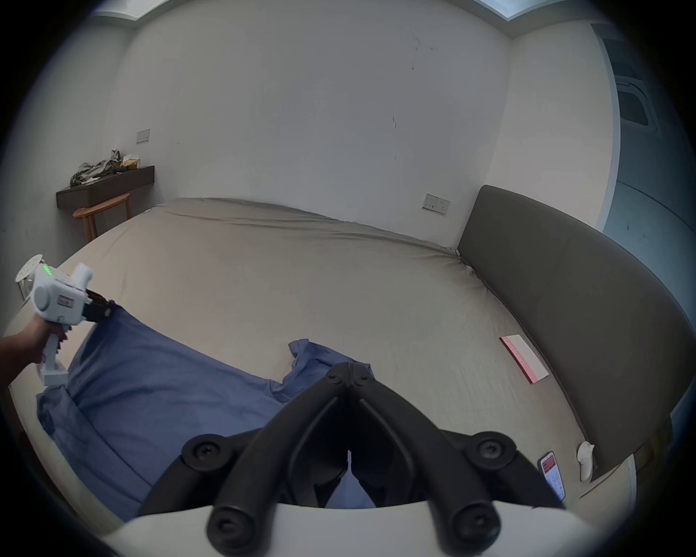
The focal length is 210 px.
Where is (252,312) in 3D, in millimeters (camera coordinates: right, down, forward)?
(-222, 78, 443)

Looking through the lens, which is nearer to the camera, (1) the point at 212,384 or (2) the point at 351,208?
(1) the point at 212,384

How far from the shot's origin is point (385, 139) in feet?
3.162

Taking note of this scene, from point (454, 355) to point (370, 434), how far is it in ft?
1.647

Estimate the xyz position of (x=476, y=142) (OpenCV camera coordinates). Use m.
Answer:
(0.793, -0.844, 0.928)

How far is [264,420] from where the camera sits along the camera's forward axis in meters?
0.254

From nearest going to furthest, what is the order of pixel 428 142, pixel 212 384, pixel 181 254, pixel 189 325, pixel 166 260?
pixel 212 384, pixel 189 325, pixel 166 260, pixel 181 254, pixel 428 142

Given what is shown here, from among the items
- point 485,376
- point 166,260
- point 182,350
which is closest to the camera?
point 182,350

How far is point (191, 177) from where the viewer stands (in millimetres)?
1005

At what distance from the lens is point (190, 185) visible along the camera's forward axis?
1.036 metres

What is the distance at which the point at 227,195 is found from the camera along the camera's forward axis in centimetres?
109.8

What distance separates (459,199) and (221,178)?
4.956 feet

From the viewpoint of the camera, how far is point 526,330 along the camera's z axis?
2.041 feet

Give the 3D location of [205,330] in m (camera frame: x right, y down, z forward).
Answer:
(-0.300, 0.108, 0.361)

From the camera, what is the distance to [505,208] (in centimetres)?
83.9

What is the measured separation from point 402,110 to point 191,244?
1.216 m

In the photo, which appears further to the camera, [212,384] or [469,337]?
[469,337]

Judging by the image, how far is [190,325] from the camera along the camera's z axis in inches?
14.00

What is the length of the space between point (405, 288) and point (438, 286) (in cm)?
17.7

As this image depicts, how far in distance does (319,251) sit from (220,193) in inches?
34.93

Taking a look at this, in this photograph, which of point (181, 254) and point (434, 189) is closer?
point (181, 254)

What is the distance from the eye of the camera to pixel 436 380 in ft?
1.300

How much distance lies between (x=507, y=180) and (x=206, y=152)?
5.982 ft
